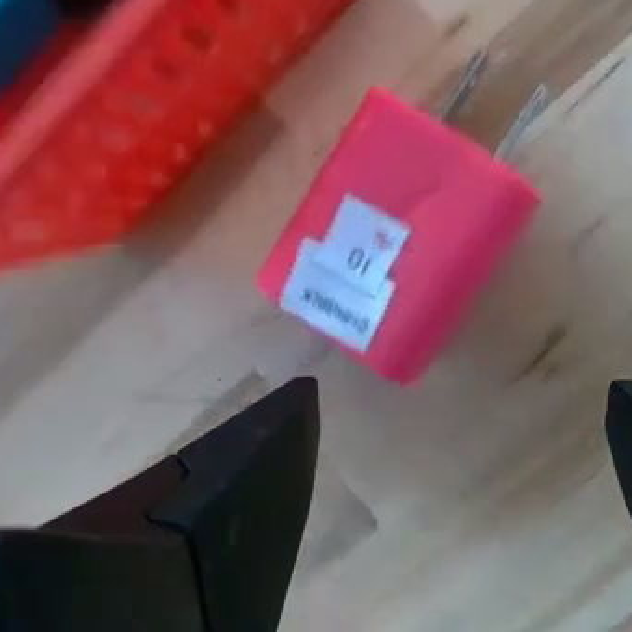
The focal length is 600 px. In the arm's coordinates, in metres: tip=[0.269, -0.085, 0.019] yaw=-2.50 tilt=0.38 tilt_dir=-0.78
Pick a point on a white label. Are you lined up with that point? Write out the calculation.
White label: at (344, 311)
Where the gripper would land: (458, 400)
Offset right in the picture ≈ -0.018 m
Offset up in the picture ≈ 0.017 m
Picture right, in the arm's axes = (cos(yaw), sin(yaw)) = (cos(-2.50), sin(-2.50)) = (-0.801, -0.598)
Picture up, in the arm's axes = (-sin(yaw), cos(yaw)) = (0.598, -0.801)
Move = offset right × picture right + offset up × picture up = -0.018 × (-0.801, -0.598) + 0.017 × (0.598, -0.801) = (0.025, -0.003) m
New position = tip + move = (0.269, -0.085) + (0.025, -0.003) = (0.294, -0.088) m
Distance to move = √(0.025² + (-0.003)²) = 0.025 m
Lined up (within 0.02 m)? 0.025 ≥ 0.02, so no
